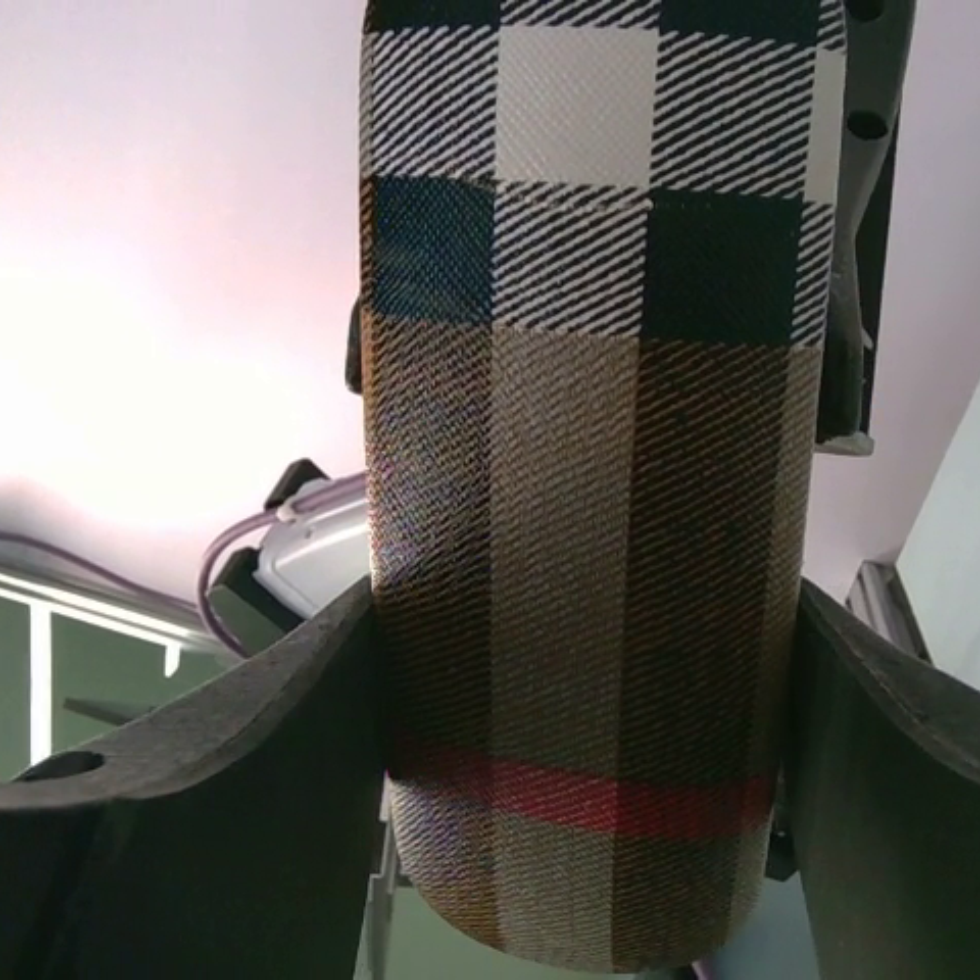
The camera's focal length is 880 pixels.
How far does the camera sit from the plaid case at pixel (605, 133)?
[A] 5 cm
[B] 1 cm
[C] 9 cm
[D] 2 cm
[C]
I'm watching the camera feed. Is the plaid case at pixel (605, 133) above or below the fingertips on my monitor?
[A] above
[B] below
[A]
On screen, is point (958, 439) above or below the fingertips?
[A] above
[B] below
[A]
